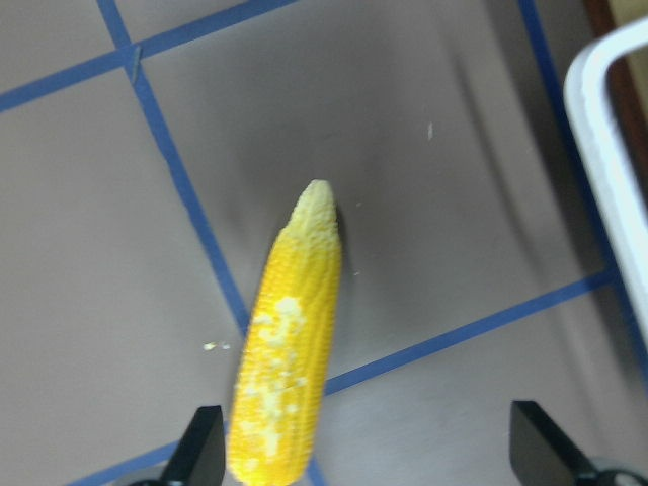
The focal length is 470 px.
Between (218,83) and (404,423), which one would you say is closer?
(218,83)

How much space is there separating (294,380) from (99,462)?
0.16m

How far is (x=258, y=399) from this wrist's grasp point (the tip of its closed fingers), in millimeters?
122

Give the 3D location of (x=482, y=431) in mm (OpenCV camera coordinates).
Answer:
(107, 129, 324)

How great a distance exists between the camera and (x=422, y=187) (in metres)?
0.30

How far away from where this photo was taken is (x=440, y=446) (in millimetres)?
324

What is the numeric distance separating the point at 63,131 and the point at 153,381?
168 mm

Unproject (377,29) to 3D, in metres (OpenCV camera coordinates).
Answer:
(0.031, -0.131, 0.287)

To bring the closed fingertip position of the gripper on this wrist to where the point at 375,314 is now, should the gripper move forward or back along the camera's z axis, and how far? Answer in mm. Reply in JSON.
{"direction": "forward", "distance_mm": 150}

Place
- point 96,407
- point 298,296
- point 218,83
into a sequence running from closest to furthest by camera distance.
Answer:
1. point 298,296
2. point 218,83
3. point 96,407

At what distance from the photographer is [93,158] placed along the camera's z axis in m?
0.29

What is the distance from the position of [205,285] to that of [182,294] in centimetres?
1.6

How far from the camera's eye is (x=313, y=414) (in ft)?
0.91

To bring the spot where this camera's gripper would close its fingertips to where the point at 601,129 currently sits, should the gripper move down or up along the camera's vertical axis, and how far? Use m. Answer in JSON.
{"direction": "up", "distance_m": 0.109}

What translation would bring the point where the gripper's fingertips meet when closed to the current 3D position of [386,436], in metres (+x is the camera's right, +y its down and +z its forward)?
(0.028, 0.074, 0.161)

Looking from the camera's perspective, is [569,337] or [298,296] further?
[569,337]

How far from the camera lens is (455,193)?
0.30m

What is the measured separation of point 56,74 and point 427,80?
0.23 meters

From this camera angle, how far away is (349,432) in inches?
12.61

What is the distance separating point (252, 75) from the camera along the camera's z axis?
287 mm

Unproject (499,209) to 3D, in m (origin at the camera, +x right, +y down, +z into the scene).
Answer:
(0.112, -0.023, 0.304)

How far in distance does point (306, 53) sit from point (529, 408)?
235 mm

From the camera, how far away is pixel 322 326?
10.58 inches

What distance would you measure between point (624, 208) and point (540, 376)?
0.15 meters

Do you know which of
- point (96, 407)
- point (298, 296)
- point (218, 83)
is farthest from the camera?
point (96, 407)

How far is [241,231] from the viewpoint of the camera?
299 mm

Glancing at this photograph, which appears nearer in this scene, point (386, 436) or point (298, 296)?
point (298, 296)
